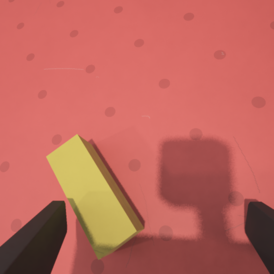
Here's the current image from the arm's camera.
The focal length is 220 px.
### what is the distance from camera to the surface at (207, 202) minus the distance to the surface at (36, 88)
-51 millimetres.

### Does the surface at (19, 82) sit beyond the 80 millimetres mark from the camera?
Yes.

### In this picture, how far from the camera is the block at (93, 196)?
109 millimetres.

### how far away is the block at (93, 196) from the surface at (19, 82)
121 millimetres.

